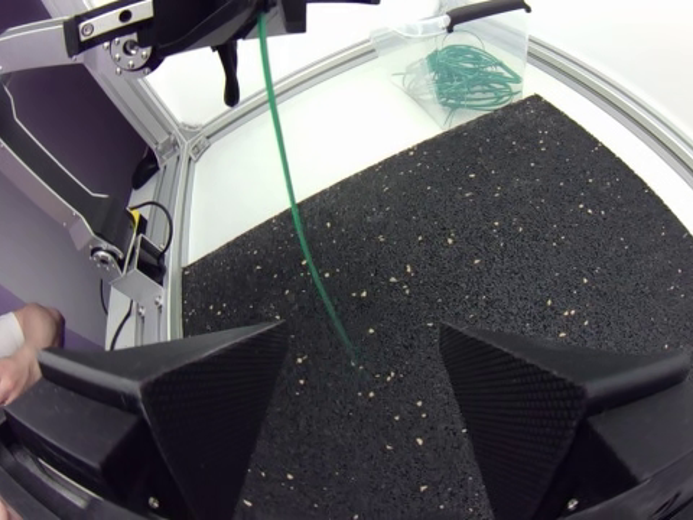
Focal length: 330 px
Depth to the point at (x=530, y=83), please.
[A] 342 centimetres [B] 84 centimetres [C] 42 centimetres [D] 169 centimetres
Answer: [C] 42 centimetres
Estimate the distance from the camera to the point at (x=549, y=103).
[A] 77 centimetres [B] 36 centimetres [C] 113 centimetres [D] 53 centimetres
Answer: [B] 36 centimetres
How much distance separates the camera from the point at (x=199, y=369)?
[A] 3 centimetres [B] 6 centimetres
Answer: [B] 6 centimetres
